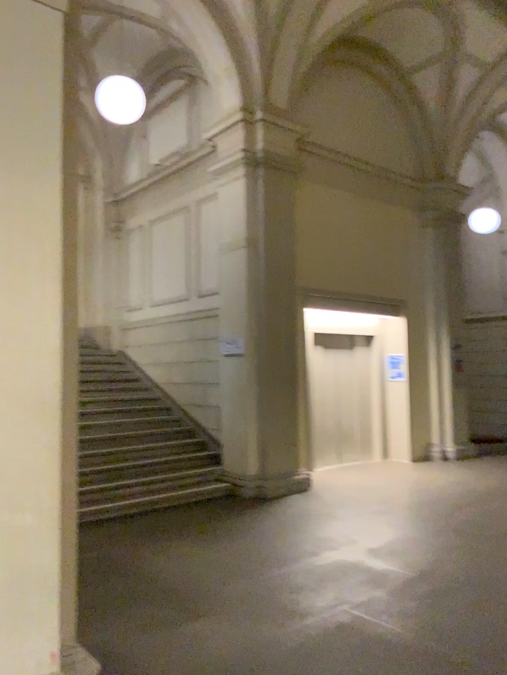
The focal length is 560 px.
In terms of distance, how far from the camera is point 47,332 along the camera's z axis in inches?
92.8

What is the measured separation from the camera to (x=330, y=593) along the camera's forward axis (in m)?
3.76

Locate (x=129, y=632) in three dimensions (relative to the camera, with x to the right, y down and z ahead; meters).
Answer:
(-0.72, 1.70, 3.20)

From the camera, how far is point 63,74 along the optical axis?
2.49 meters

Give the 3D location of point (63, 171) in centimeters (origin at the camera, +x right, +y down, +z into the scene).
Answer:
(-83, -72, 244)

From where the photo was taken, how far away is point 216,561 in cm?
434

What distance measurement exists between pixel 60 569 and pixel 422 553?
124 inches

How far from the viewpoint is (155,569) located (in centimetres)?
419

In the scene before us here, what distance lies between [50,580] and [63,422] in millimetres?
650

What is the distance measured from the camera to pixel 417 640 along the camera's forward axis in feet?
10.2

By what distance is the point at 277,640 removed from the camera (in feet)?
10.2

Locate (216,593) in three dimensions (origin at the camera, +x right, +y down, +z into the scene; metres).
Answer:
(-0.25, 1.73, 3.76)

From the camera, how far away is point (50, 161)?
2.41 meters

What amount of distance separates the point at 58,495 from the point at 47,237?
1089mm

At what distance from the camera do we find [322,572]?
4129 millimetres
